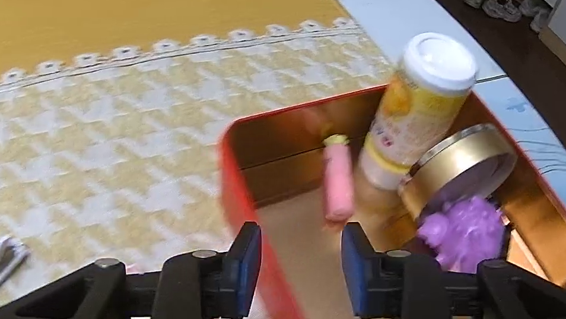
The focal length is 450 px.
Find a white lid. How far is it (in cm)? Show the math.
Pixel: (439, 62)
Opposite edges: (408, 44), (474, 83)
Span in pixels = sqrt((474 - 408)^2 + (83 - 44)^2) = 77 px
Actual span ≈ 4.3 cm
Distance = focal length * actual span / span in pixels = 450 * 4.3 / 77 = 25.1 cm
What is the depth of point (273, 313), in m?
0.222
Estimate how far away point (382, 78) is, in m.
0.393
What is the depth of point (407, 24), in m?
0.464
